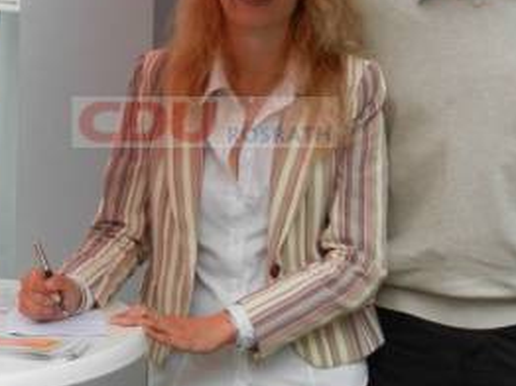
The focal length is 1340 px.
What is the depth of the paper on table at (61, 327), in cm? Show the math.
Endpoints: (7, 323), (110, 324)
True span ≈ 21.1 cm
Apparent span = √((110 − 7)² + (324 − 323)²) = 103 px
Depth = focal length × true span ÷ apparent span = 1340 × 21.1 ÷ 103 = 274.5 cm
